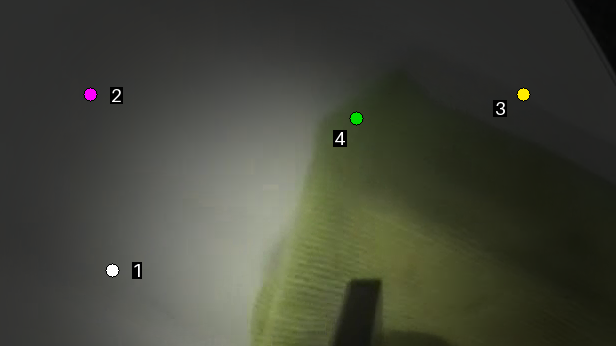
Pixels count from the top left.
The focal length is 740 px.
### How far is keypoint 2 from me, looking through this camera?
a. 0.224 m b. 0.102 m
a. 0.224 m

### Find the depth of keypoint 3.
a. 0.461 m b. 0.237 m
b. 0.237 m

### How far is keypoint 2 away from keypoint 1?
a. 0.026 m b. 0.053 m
b. 0.053 m

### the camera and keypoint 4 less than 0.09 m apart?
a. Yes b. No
b. No

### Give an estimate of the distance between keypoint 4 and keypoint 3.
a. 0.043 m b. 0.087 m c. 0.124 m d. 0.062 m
d. 0.062 m

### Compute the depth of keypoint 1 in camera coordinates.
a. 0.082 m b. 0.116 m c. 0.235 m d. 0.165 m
c. 0.235 m

